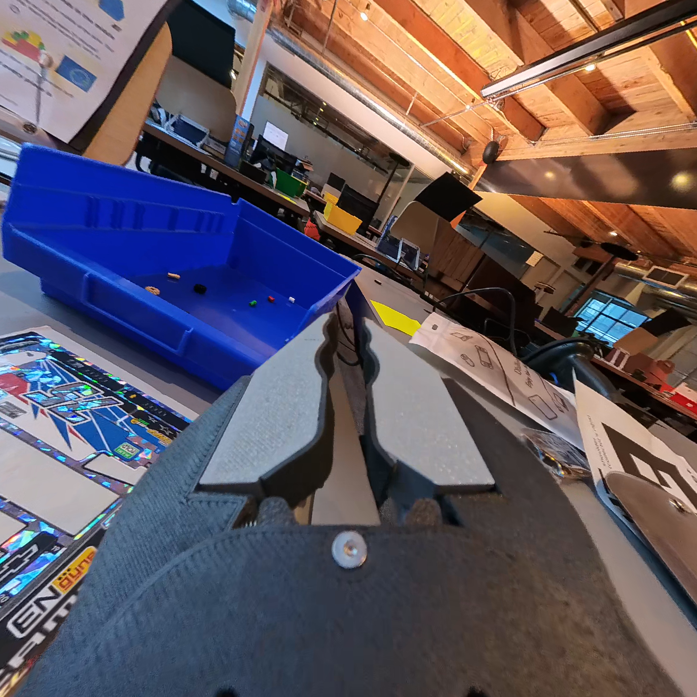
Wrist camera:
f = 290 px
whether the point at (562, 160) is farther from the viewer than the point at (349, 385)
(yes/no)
yes
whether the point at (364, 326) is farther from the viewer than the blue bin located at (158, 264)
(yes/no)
no
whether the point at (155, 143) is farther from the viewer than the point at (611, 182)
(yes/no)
no
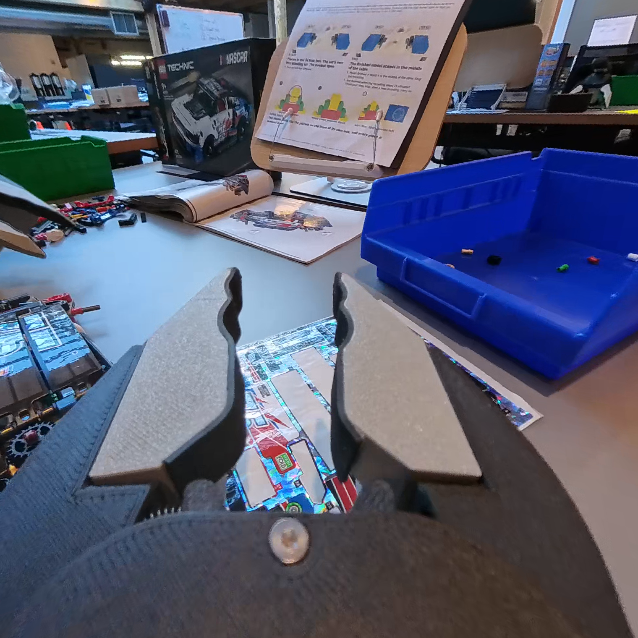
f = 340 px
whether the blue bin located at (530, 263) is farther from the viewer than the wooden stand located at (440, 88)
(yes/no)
no
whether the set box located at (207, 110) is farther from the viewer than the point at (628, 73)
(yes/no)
no
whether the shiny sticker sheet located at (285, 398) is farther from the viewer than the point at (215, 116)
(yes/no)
no
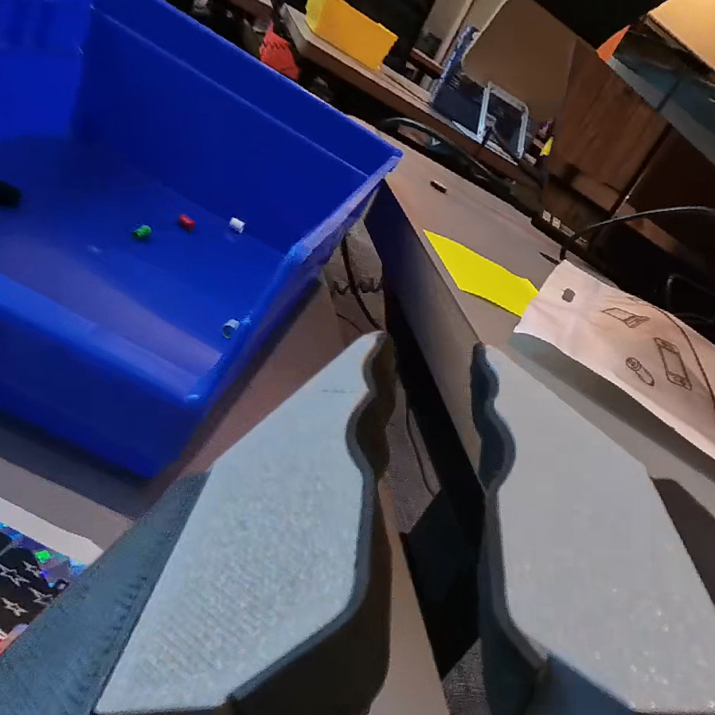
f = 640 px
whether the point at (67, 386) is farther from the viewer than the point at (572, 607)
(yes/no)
yes
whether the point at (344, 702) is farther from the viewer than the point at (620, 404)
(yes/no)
no
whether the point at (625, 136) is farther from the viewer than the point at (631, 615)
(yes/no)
yes
